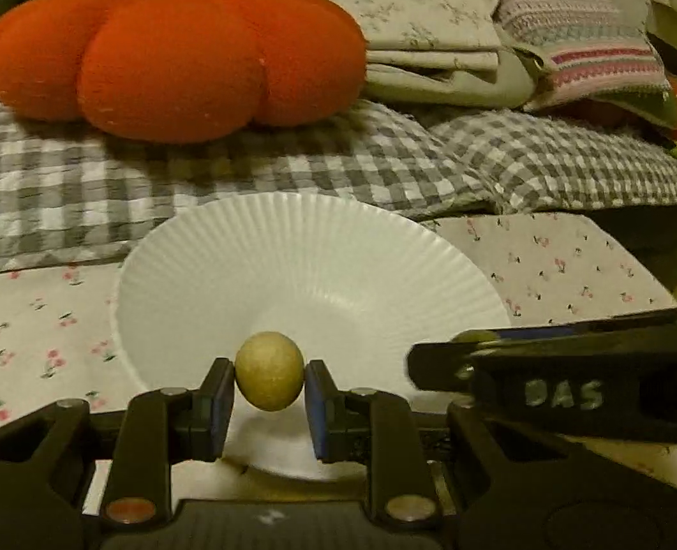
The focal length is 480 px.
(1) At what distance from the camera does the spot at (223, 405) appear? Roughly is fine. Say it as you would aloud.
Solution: five inches
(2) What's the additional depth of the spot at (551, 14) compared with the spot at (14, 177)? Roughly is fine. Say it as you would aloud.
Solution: twelve inches
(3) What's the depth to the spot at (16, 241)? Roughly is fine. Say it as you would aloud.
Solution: ten inches
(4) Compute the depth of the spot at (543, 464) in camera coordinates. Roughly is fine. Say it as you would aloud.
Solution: three inches
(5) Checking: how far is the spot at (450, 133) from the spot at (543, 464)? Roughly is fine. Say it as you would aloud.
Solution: twenty-one inches
